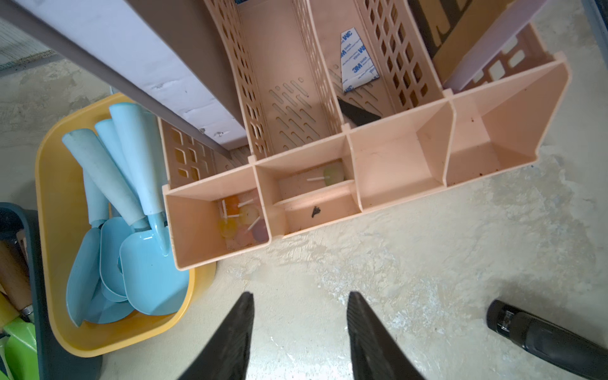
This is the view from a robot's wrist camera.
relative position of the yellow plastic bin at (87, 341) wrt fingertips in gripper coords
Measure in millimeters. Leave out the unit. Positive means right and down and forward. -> (-218, 139, 65)
